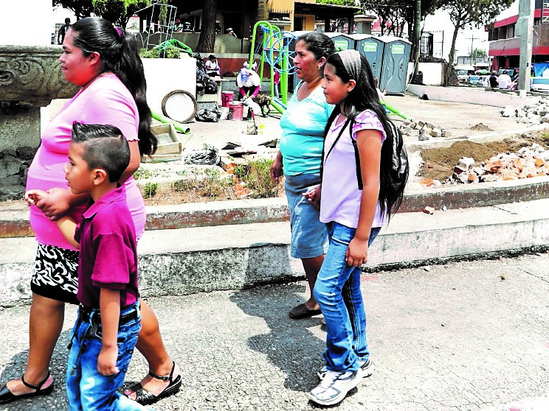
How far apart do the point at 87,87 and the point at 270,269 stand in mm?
2190

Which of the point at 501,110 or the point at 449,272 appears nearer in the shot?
the point at 449,272

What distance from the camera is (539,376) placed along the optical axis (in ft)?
11.4

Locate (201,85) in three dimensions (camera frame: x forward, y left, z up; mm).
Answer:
(15721, 1693, 2810)

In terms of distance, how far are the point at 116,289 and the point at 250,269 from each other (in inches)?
89.8

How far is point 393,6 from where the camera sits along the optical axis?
44.5m

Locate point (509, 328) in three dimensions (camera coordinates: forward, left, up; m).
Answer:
(4.08, -1.42, -0.75)

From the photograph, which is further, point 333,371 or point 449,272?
point 449,272

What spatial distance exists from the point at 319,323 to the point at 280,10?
2887cm

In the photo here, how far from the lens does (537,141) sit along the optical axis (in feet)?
37.4

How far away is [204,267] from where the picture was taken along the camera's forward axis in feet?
14.6

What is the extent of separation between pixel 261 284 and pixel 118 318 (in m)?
2.34

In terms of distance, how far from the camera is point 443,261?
209 inches

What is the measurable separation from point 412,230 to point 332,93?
7.58 feet

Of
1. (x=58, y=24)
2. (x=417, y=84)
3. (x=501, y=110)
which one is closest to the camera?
(x=501, y=110)

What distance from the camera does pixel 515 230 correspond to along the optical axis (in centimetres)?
554

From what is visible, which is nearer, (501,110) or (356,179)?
(356,179)

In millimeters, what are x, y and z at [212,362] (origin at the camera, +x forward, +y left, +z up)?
(3524, 322, -823)

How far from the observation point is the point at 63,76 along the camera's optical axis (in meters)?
5.10

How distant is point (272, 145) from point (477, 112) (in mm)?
11471

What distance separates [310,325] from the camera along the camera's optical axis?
4067mm

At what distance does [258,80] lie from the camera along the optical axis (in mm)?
17608

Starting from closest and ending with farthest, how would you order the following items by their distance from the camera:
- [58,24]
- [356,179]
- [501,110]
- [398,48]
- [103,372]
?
[103,372] < [356,179] < [501,110] < [398,48] < [58,24]
